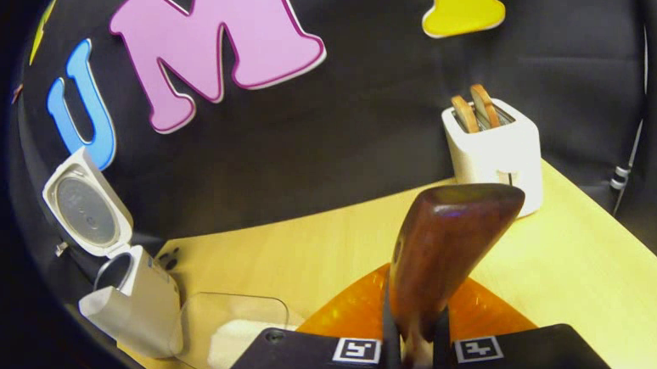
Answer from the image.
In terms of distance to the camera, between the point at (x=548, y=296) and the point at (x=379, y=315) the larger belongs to the point at (x=548, y=296).
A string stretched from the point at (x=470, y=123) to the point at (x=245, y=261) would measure 0.57 metres.
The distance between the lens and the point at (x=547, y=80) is 0.36 metres.
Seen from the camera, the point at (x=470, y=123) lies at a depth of 0.37 metres.
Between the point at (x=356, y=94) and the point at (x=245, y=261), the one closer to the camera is the point at (x=356, y=94).
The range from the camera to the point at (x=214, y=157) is 0.54 metres.
